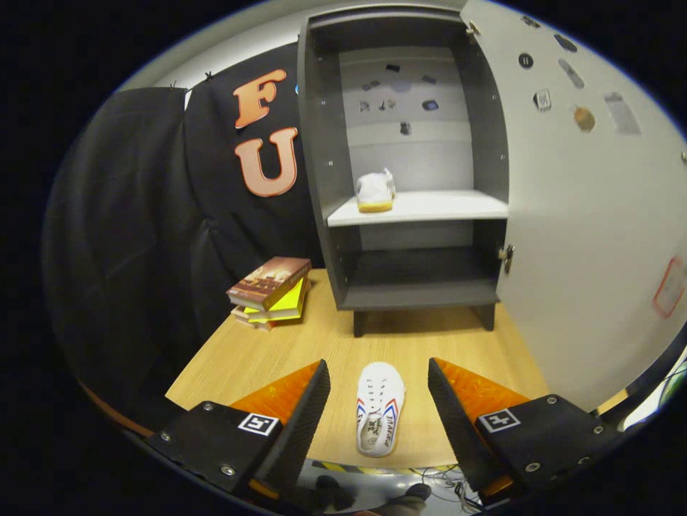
<question>I want to know how far the wooden table at pixel (244, 358) is from the camera. Give it in centimeters. Use a full sentence.</question>
<answer>From the lens, the wooden table at pixel (244, 358) is about 49.6 cm away.</answer>
<question>What distance is the surface at (187, 238) from the camera at? Give it in centimeters. Use a full sentence.</question>
<answer>The estimated depth of the surface at (187, 238) from the camera is 81.2 cm.</answer>
<question>Would the surface at (377, 110) be more than 21 cm from the camera in this shot? Yes or no?</question>
<answer>Yes.</answer>
<question>The surface at (574, 307) and the grey shoe cabinet at pixel (323, 165): which one is nearer to the camera? Use a full sentence.</question>
<answer>Between the grey shoe cabinet at pixel (323, 165) and the surface at (574, 307), the nearer to the camera turns out to be the surface at (574, 307).</answer>
<question>How much distance separates the camera from the surface at (564, 306)? Give it in centimeters. Use a full sentence.</question>
<answer>Relative to the camera, the surface at (564, 306) sits at a depth of 18.0 cm.</answer>
